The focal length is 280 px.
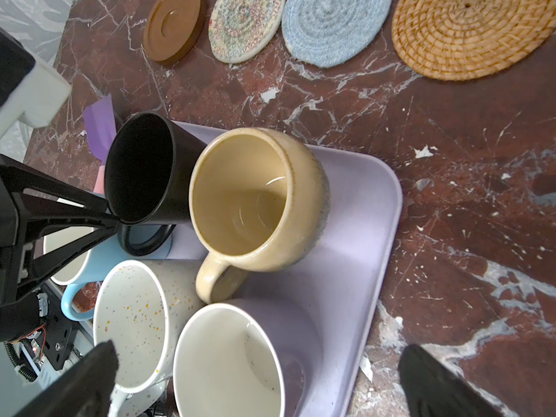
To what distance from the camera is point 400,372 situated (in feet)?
0.329

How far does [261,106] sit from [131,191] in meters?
0.154

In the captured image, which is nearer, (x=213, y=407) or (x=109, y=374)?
(x=109, y=374)

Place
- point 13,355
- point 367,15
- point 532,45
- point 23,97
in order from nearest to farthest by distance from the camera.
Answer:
1. point 23,97
2. point 532,45
3. point 367,15
4. point 13,355

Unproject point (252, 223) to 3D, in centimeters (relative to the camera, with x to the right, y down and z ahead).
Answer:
(-2.4, 1.2, 25.2)

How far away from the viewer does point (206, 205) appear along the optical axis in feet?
0.710

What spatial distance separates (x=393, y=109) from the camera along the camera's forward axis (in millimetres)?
244

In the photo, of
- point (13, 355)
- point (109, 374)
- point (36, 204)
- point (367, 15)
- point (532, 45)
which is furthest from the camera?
point (13, 355)

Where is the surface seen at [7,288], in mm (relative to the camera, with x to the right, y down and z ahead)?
(-149, 41, 147)

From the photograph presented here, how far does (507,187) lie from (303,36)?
209 millimetres

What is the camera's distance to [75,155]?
0.461 m

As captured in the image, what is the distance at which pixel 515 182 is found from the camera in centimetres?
20.5

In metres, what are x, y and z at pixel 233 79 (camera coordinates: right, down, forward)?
(-0.054, -0.141, 0.324)

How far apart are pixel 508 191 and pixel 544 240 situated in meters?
0.034

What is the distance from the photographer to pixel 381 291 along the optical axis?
0.765ft

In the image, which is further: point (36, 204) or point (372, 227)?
point (372, 227)

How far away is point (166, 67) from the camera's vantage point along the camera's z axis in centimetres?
38.0

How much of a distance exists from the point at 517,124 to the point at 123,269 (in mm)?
309

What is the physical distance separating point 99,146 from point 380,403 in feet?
1.477

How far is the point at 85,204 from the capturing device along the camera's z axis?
0.693 feet

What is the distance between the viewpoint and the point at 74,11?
53.1 centimetres

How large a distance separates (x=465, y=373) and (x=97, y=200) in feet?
0.953

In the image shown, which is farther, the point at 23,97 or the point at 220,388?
the point at 220,388
